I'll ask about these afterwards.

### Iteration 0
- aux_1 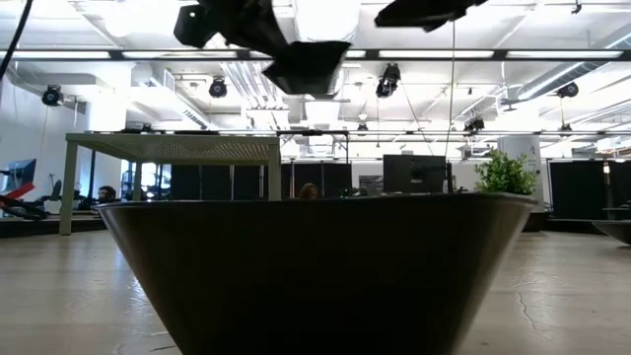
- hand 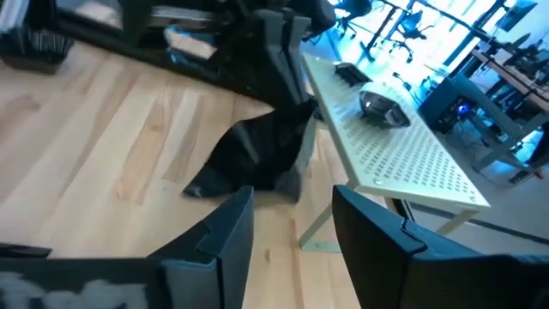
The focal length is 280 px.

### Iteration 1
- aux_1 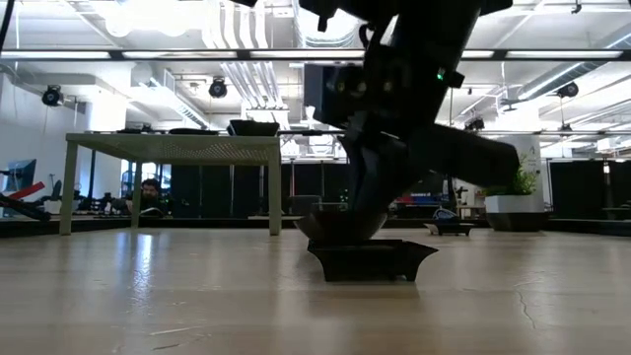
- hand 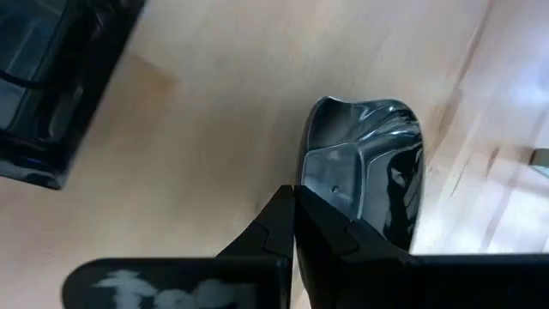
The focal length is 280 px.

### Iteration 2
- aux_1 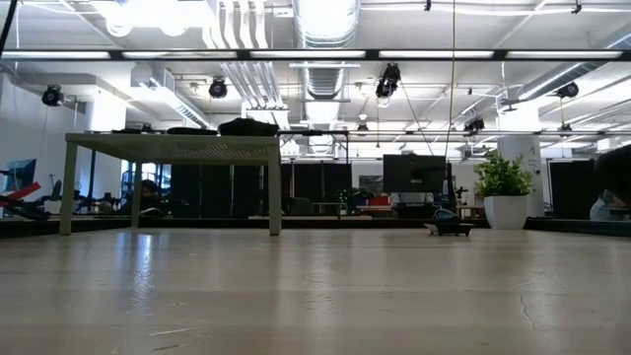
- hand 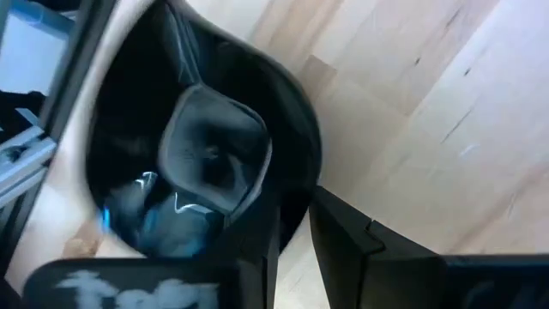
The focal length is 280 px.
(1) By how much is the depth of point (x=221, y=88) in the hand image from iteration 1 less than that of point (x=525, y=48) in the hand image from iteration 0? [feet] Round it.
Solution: 10 feet
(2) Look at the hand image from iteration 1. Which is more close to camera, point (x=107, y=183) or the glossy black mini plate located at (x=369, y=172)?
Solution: Point (x=107, y=183)
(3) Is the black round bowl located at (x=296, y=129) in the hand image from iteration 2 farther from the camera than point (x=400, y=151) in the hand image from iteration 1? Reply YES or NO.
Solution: NO
